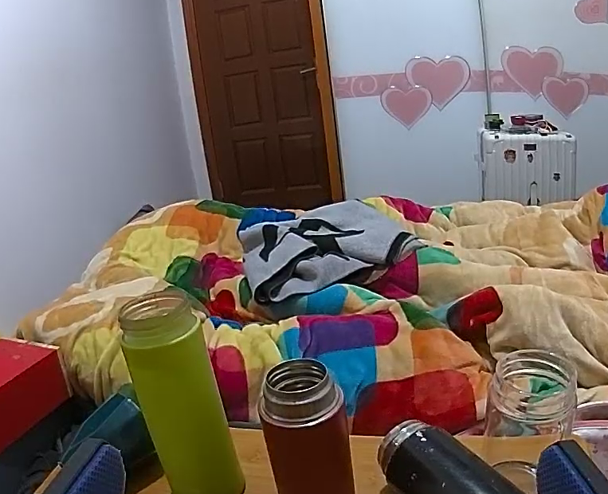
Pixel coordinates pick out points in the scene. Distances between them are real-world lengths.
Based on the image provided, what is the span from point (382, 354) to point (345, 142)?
5.830 feet

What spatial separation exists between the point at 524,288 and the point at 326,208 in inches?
21.43

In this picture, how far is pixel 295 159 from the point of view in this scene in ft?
9.73

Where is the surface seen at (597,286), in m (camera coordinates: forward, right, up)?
(0.769, 0.523, -0.057)

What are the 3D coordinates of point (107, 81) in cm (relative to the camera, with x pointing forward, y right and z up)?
(221.3, -96.4, 83.7)

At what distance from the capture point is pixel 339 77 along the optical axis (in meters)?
2.21

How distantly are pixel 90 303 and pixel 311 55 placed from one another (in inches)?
91.24

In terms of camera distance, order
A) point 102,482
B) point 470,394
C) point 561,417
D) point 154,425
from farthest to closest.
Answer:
point 470,394 → point 154,425 → point 561,417 → point 102,482

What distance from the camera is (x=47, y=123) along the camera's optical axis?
1787 mm

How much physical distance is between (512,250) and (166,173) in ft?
7.20

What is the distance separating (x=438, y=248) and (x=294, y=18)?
2.23m

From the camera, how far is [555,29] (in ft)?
6.15

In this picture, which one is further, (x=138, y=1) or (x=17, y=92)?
(x=138, y=1)

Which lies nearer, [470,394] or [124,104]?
[470,394]

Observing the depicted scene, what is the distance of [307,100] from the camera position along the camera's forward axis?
283.4cm

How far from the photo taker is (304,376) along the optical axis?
0.33 m

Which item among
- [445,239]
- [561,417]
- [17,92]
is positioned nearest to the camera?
[561,417]

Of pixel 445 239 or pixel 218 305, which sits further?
pixel 445 239

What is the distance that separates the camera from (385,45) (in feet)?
6.92

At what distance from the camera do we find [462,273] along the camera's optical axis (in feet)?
2.78

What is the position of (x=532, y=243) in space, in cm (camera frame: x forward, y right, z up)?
(100.8, 50.3, 1.8)

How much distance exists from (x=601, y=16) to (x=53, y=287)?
2.64 meters

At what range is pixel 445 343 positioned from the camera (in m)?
0.66
